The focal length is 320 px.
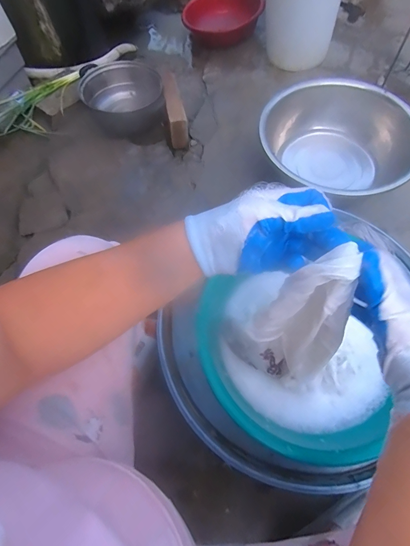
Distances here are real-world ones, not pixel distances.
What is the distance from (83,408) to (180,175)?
87.7cm

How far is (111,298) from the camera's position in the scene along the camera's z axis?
0.321 metres

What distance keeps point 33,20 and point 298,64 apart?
1087 mm

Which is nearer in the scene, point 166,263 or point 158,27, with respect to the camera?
point 166,263

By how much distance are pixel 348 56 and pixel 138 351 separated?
1.542 metres

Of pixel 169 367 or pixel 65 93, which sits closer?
pixel 169 367

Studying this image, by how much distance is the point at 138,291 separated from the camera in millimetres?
328

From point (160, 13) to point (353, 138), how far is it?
156.1 cm

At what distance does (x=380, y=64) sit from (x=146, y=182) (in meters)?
1.182

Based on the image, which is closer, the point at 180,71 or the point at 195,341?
the point at 195,341

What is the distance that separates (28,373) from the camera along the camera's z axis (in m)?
0.304

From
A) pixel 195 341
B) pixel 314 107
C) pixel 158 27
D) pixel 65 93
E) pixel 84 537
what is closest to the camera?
pixel 84 537

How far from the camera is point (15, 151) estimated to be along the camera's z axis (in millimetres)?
1190

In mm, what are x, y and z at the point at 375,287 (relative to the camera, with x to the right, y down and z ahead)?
(154, 12, 279)

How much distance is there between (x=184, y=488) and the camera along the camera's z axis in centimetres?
68.1

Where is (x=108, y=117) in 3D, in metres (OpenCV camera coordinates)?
(-0.375, -0.606, 1.211)

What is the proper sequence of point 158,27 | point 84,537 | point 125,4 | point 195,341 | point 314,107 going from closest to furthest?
point 84,537
point 195,341
point 314,107
point 125,4
point 158,27

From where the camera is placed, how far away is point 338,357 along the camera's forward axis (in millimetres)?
522

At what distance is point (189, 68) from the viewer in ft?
4.812

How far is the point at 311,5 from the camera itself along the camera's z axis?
3.696ft

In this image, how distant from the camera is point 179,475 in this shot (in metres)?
0.682

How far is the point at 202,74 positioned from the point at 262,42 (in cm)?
38.8

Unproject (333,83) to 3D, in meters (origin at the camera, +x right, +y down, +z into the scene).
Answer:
(0.412, -0.609, 0.968)
